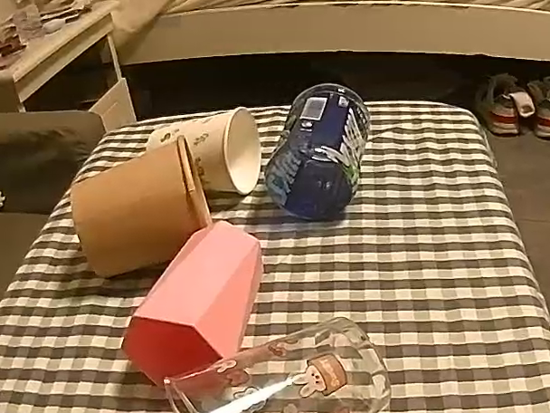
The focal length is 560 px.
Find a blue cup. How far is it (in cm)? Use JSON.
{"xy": [321, 153], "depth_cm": 38.8}
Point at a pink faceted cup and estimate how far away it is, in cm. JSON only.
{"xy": [198, 305], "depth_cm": 28.7}
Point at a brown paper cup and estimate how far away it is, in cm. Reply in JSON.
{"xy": [135, 216], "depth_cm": 34.4}
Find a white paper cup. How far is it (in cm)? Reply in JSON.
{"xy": [221, 148], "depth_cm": 40.7}
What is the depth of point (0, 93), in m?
0.923
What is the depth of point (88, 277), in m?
0.389
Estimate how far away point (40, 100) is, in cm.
108.6
